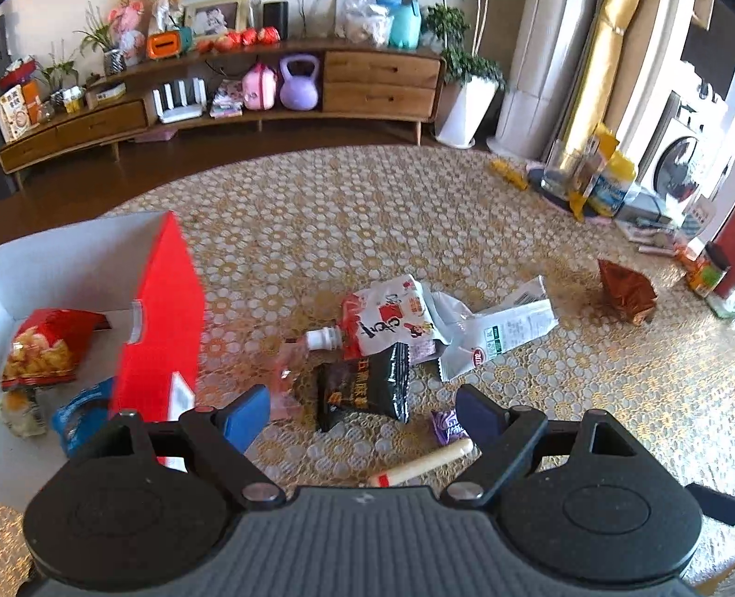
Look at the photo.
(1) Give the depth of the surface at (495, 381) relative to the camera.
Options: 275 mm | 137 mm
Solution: 275 mm
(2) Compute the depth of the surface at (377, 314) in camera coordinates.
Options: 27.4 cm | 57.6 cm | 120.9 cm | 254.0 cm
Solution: 27.4 cm
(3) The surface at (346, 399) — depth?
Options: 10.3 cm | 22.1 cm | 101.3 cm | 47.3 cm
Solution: 22.1 cm
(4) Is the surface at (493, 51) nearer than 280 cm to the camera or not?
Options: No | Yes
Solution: Yes
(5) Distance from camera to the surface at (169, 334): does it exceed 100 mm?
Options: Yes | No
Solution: Yes
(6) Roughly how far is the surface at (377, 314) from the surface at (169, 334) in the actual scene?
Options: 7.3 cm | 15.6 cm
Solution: 15.6 cm
